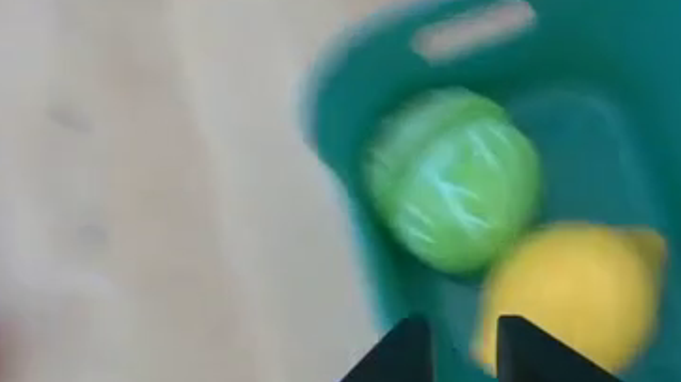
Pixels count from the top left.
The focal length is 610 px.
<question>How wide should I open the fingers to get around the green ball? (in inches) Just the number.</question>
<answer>1.8</answer>
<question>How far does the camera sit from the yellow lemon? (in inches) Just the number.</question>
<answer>6.1</answer>
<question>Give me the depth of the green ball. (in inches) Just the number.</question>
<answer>6.4</answer>
